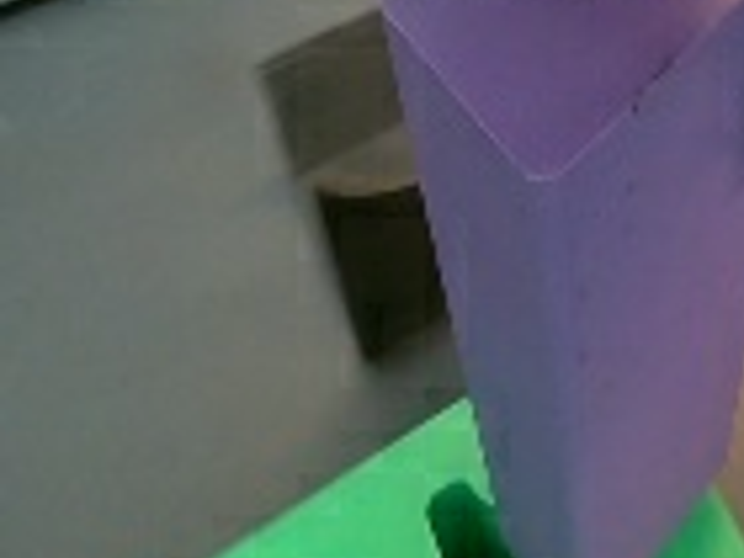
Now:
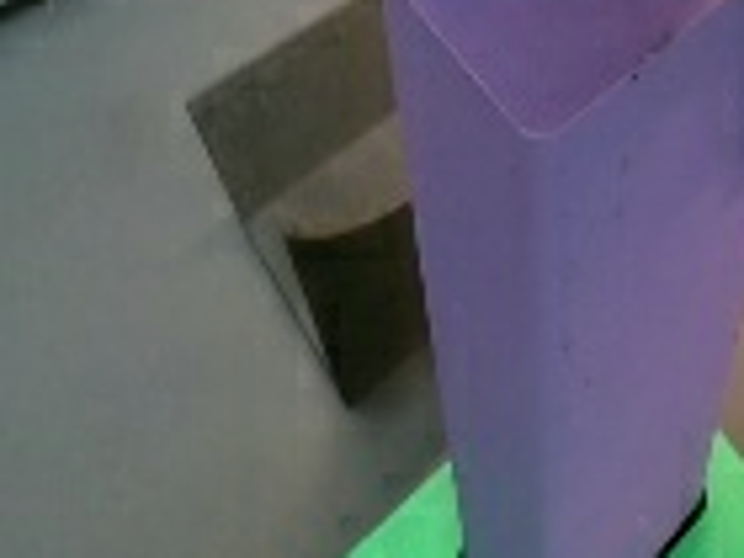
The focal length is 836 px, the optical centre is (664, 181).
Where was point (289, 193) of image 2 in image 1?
[340, 160]
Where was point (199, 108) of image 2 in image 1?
[268, 70]
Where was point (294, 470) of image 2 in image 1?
[310, 408]
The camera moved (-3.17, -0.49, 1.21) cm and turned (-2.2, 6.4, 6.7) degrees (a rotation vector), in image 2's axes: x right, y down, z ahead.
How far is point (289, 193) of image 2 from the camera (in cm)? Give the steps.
Match in image 1: (340, 160)
Lens distortion: small
Without the rotation = (340, 160) rotated by (2.2, -6.4, -6.7) degrees = (225, 172)
Shift in x = 225 - 289 = -64 px
Pixels from centre = 225 - 664 = -439 px
Depth = (focal length * move right - pixels from centre * move ahead) / shift = (836 * (-3.17) - (-439) * 1.21) / (-64) = (-2650.12 - (-531.19)) / (-64) = -2118.93 / (-64) = 33.1 cm
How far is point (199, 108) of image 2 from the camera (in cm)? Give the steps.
Match in image 1: (268, 70)
Lens distortion: small, but non-square pixels can throw off triangulation
Depth by eye: about 31.8 cm
